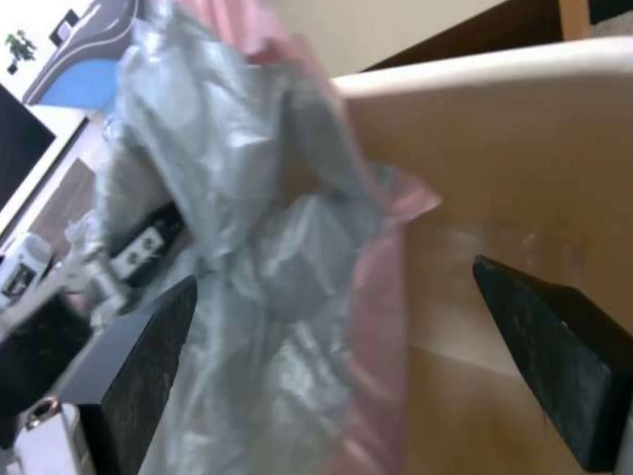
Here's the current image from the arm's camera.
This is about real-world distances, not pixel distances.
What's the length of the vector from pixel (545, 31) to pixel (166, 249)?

approximately 35.8 centimeters

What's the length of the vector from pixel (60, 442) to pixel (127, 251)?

approximately 13.9 centimeters

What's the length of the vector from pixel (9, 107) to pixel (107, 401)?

approximately 673.8 centimeters

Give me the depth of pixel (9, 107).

approximately 491.6 centimeters

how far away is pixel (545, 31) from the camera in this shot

approximately 32.3 centimeters

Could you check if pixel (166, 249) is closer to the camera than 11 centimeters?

no

